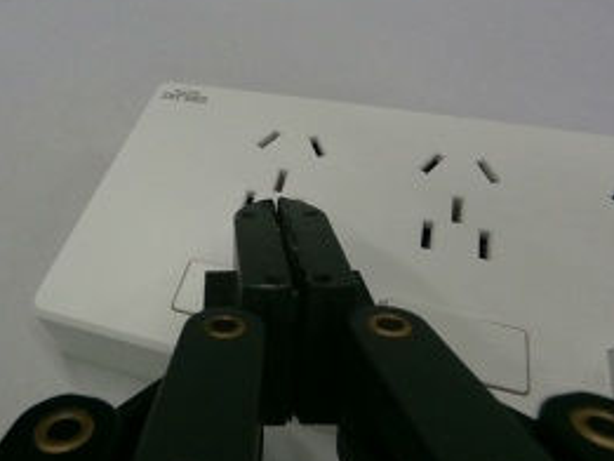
How far does the strip at pixel x=464, y=234 lie from the point of view of this shot, in cm?
12.5
Which would the camera see as farther away: the point at x=269, y=45 or the point at x=492, y=349?
point at x=269, y=45
Tell me the distance from the viewpoint to the point at x=8, y=266. (Unit: cm)
14.3
Does the gap between the lens and the point at x=368, y=196 exceed 6 cm?
Yes
How far into the scene is the point at x=208, y=45, counting from the camera, in cm?
20.7
Guess how far the point at x=511, y=114 is from the lens. (Unit: cm)
18.4
